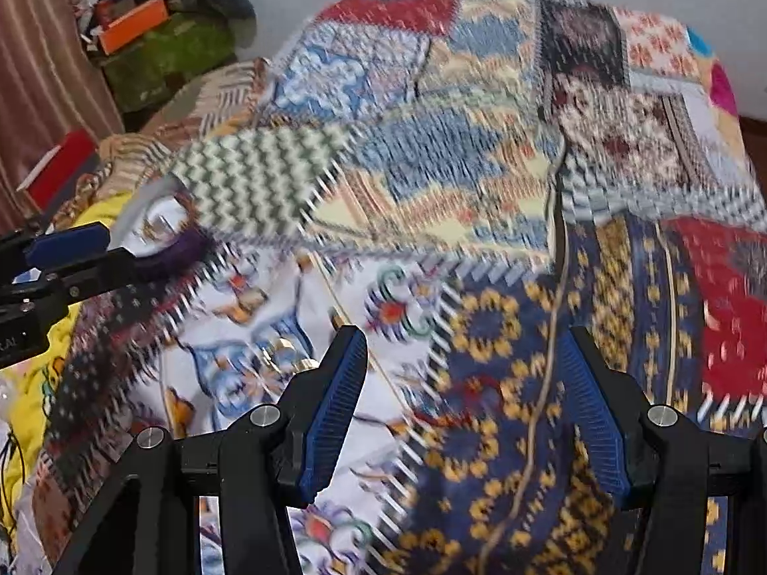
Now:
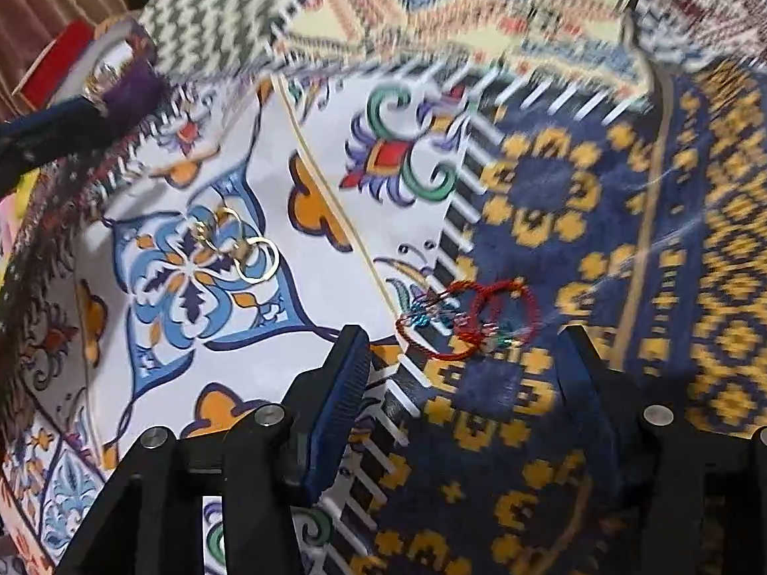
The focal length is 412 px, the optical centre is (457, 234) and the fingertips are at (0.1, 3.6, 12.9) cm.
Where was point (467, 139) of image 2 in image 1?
[440, 299]
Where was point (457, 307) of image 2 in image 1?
[440, 401]
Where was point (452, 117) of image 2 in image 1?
[430, 286]
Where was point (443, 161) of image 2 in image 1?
[426, 313]
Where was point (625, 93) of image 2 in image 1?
[538, 261]
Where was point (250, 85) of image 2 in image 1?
[290, 255]
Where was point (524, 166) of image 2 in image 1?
[475, 314]
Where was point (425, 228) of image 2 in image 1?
[418, 354]
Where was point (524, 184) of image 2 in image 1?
[475, 325]
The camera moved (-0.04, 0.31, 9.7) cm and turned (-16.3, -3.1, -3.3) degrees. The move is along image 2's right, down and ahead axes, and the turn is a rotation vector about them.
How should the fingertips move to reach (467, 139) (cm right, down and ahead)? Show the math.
In image 1: (440, 299)
Lens distortion: small
Without the rotation = (440, 299) rotated by (16.3, 3.1, 3.3) degrees = (462, 181)
Disparity in y = 181 - 139 = 42 px
Pixels from centre = 181 - 234 = -53 px
Depth = (focal length × move down - pixels from centre × move ahead) / disparity = (412 × 0.31 - (-53) × 9.7) / 42 = (127.72 - (-514.1)) / 42 = 641.82 / 42 = 15.3 cm
Right of the camera = (x - centre x) × depth / focal length = (467 - 457) × 15.3 / 412 = 0.4 cm
Down from the camera = (y - centre y) × depth / focal length = (139 - 234) × 15.3 / 412 = -3.5 cm
Offset = (right, down, depth) - fingertips = (0.4, -3.5, 15.3) - (0.1, 3.6, 12.9) = (0.3, -7.1, 2.4) cm
Between the fingers? no
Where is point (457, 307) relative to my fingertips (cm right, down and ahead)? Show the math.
In image 1: (440, 401)
Lens distortion: too large to triangulate
Depth by eye ≈ 13.3 cm
Right of the camera = (x - centre x) × depth / focal length = (457 - 457) × 13.3 / 412 = 0.0 cm
Down from the camera = (y - centre y) × depth / focal length = (307 - 234) × 13.3 / 412 = 2.4 cm
Offset = (right, down, depth) - fingertips = (0.0, 2.4, 13.3) - (0.1, 3.6, 12.9) = (-0.1, -1.2, 0.4) cm
Between the fingers? maybe
